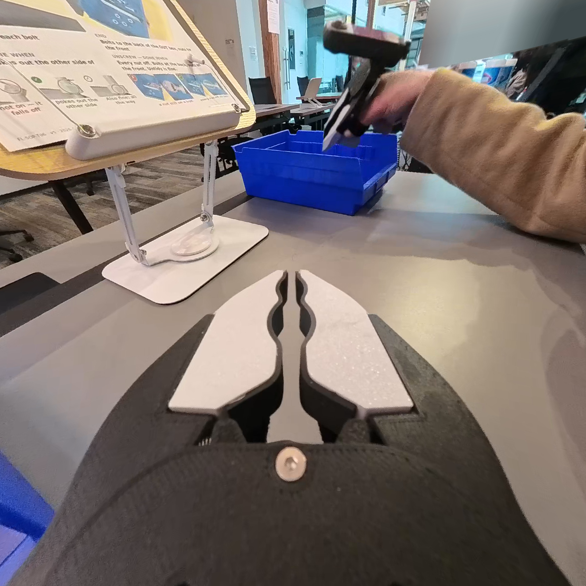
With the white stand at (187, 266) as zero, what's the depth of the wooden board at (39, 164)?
-16.5 cm.

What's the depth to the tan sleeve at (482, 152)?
35.5 cm.

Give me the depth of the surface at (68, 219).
249.4 cm.

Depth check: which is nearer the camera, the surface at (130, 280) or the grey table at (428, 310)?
The grey table at (428, 310).

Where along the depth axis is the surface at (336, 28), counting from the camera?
35.4 cm.

